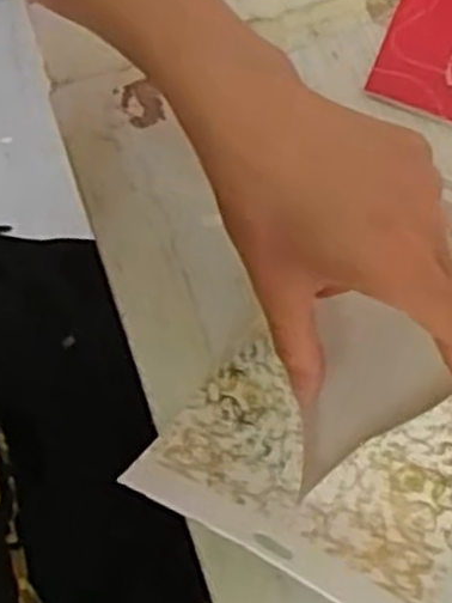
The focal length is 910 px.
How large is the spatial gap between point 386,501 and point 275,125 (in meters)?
0.164

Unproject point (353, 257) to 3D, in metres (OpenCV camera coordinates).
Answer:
(0.044, -0.015, 0.315)

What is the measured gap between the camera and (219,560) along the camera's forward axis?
1.345 ft

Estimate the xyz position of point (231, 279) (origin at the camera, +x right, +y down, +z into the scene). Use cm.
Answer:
(0.3, -1.1, 43.6)

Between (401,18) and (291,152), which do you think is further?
(401,18)

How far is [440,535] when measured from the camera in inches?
15.34

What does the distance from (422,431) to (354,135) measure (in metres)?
0.121

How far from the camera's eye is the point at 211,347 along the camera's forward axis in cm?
42.8

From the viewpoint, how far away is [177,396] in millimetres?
421

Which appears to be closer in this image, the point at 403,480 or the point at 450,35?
the point at 403,480

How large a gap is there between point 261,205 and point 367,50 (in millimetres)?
178

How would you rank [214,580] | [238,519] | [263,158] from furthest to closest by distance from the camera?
[214,580] > [238,519] > [263,158]

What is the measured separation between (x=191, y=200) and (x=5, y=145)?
0.919m

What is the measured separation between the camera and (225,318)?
0.432 meters

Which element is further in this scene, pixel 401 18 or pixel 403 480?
pixel 401 18

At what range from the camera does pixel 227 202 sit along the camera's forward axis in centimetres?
32.7

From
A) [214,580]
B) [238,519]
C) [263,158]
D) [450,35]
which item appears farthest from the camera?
[450,35]

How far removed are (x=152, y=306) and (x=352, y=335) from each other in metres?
0.096

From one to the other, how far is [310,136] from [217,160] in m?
0.035

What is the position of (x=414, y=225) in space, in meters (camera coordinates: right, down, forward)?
(0.066, -0.027, 0.319)

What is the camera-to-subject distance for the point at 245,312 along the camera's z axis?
43.1 centimetres

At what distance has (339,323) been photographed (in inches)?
16.14

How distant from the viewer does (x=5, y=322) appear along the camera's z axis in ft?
2.005
